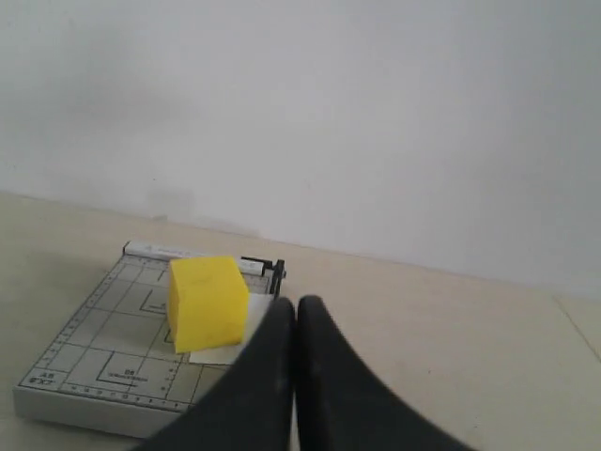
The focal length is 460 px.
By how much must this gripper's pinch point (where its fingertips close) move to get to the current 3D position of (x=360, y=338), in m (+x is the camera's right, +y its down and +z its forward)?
(0.070, 0.117, 0.401)

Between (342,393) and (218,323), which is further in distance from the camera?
(218,323)

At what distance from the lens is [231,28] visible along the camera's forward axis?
0.577 m

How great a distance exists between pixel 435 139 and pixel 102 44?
0.449m

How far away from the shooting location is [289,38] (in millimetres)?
574

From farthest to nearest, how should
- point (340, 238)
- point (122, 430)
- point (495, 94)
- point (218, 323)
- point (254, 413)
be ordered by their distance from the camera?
point (340, 238), point (495, 94), point (218, 323), point (122, 430), point (254, 413)

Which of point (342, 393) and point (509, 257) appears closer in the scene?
point (342, 393)

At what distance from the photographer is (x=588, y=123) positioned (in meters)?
0.580

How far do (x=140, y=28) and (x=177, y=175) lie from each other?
199mm

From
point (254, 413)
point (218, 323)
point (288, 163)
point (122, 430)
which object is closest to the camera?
point (254, 413)

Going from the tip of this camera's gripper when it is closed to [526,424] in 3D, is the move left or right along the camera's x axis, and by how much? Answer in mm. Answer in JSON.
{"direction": "right", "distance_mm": 216}

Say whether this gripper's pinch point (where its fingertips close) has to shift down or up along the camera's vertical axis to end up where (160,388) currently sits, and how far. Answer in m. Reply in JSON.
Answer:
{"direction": "down", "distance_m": 0.113}

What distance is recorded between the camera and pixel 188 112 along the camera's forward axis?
0.628m

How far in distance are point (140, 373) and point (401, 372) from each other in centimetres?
25.8

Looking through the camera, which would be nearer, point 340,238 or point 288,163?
point 288,163

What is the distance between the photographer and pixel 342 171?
641 mm

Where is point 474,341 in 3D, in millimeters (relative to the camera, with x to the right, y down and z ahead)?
(207, 158, 547)

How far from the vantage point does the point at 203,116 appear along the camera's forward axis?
0.629m

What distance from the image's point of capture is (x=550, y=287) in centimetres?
68.5

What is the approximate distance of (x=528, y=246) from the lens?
0.662 metres

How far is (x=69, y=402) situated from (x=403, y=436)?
36.9cm

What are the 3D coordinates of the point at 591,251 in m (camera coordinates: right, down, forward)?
(0.409, 0.063, 0.654)

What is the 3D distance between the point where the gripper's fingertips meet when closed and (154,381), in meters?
0.304

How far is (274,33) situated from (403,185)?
0.263 meters

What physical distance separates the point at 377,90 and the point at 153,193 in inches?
13.96

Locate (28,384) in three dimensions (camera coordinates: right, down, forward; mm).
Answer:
(-207, 137, 358)

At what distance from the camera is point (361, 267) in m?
0.665
